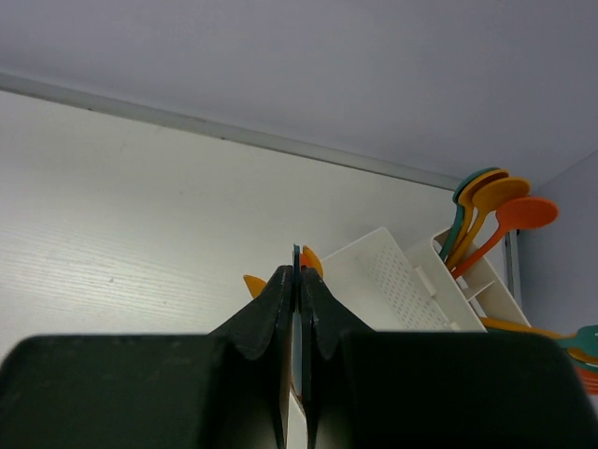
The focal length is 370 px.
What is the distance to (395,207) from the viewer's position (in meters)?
0.499

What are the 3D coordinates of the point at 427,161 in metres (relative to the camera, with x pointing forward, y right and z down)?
(0.530, 0.190, -0.089)

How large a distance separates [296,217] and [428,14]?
26.0 cm

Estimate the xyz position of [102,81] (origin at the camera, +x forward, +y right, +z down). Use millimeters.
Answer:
(492, -261, -190)

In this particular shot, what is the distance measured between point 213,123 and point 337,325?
1.566 ft

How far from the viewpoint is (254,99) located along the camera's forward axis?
47.6 centimetres

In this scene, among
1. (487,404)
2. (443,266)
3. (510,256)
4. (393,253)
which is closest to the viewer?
(487,404)

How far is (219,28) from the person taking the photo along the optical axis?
0.389m

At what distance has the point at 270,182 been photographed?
0.486 metres

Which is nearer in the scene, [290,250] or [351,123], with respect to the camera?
[290,250]

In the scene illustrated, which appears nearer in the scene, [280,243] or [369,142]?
[280,243]

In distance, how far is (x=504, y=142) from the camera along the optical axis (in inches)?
18.48

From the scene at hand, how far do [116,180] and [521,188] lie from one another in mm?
437

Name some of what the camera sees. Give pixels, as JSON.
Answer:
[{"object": "thin dark blue strip", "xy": [296, 253]}]

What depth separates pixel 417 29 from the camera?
0.354 meters

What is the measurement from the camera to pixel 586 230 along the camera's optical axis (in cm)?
44.4

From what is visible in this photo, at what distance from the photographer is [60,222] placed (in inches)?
16.83

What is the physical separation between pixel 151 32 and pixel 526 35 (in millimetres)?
384
